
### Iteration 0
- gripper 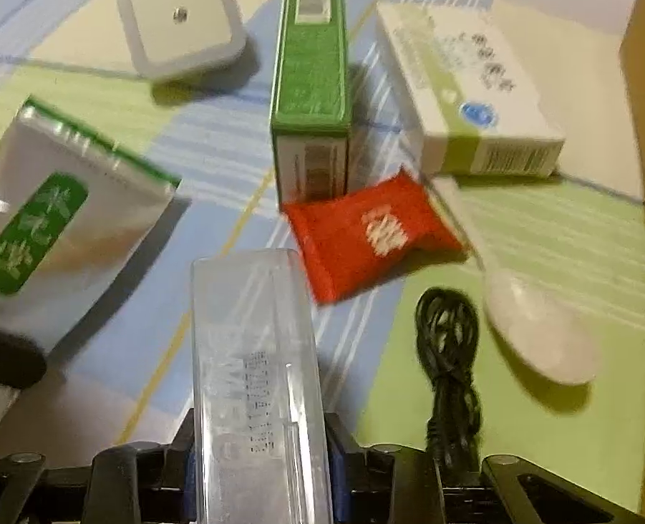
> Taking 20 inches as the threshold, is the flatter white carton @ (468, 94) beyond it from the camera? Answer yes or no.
No.

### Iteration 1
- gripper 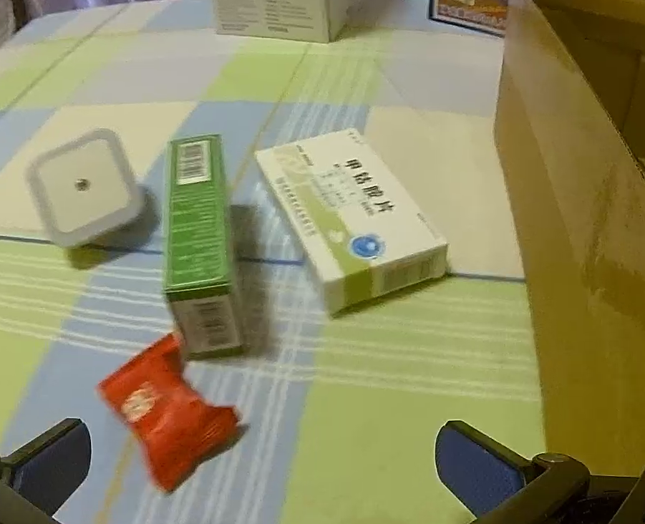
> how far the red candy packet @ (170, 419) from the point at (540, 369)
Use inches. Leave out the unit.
7.0

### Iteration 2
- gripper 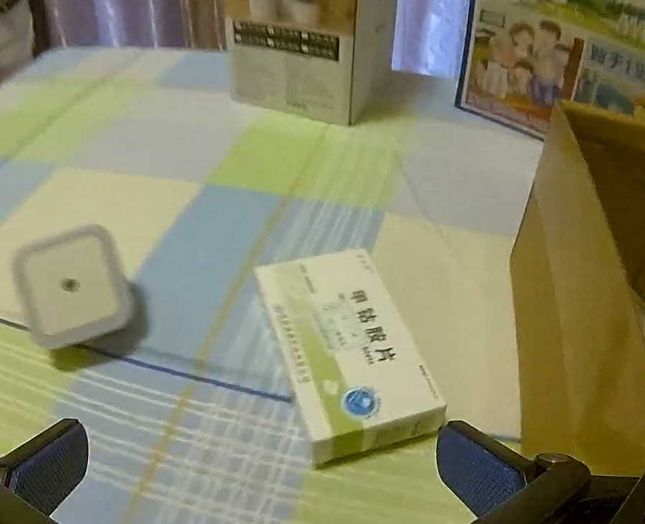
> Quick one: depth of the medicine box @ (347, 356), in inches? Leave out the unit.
10.8
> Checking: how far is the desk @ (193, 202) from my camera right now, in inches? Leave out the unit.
16.1
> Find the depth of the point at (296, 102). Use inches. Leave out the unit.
19.9
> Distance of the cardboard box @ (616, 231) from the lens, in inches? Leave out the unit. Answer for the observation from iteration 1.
6.4
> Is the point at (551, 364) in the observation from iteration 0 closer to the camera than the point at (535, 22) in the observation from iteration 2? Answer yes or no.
Yes.
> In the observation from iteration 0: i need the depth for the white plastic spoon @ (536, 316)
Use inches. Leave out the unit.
7.8
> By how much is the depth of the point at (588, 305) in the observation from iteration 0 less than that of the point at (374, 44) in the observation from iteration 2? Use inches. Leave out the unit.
11.1
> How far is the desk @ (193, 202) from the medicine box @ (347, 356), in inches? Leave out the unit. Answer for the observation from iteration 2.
7.8
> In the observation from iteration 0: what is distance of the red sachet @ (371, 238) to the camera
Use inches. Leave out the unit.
8.3
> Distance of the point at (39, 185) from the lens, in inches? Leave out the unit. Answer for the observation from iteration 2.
16.6
